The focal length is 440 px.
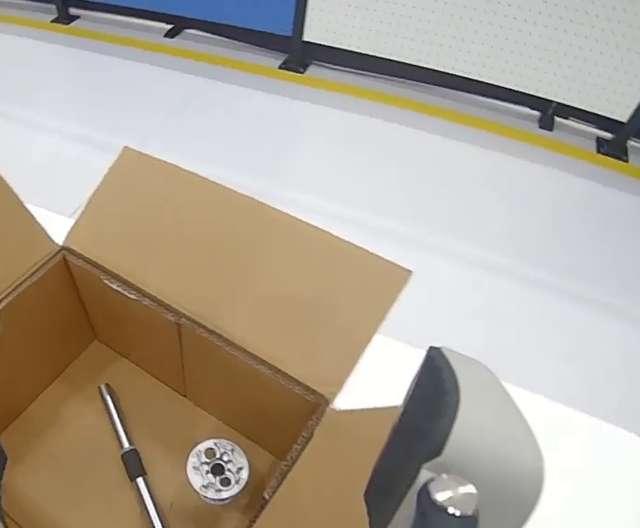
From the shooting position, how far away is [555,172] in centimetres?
211.9

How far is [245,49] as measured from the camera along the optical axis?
2507 mm

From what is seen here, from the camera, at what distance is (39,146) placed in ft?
5.713

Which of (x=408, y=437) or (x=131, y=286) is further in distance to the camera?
(x=131, y=286)

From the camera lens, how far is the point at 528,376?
1.380 meters

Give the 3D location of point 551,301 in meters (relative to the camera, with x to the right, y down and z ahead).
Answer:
(0.747, 0.140, 1.609)

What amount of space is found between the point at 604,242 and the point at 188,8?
7.285 ft

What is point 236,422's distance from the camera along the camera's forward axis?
1.472 ft

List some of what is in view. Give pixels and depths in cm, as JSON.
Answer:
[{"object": "box", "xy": [205, 237], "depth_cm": 39.0}, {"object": "rod", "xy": [139, 482], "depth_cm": 39.1}, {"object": "disc", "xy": [214, 474], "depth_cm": 37.3}]

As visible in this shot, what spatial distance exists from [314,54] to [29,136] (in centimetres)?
145.1

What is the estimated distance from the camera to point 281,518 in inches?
10.94

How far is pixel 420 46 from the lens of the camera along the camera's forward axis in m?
2.268

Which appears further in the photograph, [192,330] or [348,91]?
[348,91]

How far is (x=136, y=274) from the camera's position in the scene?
380 mm

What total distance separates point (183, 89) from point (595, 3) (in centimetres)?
173.0

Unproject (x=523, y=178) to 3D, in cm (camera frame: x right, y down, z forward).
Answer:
(81.6, -32.7, 205.6)

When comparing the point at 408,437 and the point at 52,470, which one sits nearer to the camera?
the point at 408,437

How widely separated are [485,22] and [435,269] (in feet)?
3.927
